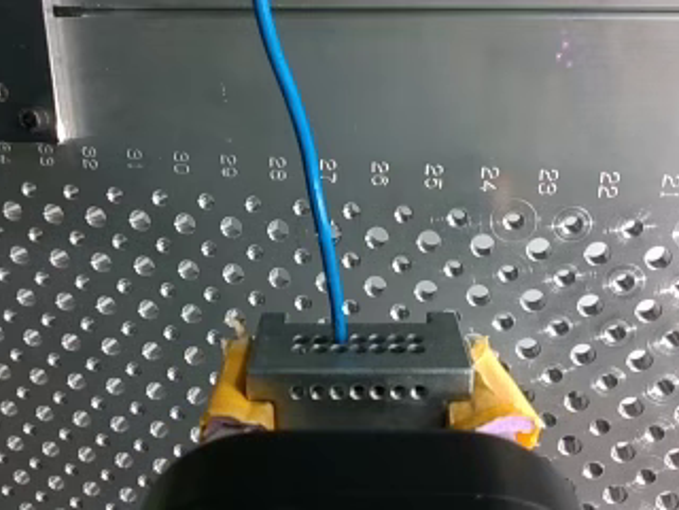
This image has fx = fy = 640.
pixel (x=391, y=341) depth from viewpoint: 12.4 cm
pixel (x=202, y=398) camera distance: 28.9 cm
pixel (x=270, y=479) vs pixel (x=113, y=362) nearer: Pixel (x=270, y=479)
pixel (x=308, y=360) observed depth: 12.0 cm
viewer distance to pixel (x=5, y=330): 30.0 cm
